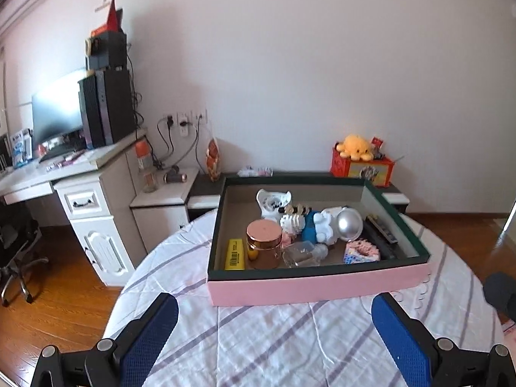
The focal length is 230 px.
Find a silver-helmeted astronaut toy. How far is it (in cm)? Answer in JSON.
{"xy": [349, 224], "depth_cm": 32.2}
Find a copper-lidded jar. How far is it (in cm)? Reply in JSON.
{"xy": [264, 239], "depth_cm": 28.4}
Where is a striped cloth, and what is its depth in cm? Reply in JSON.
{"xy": [278, 376], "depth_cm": 19.5}
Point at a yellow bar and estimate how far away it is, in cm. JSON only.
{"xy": [235, 255], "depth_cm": 31.5}
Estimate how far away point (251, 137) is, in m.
1.266
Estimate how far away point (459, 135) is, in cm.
131.0
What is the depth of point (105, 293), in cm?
105.4
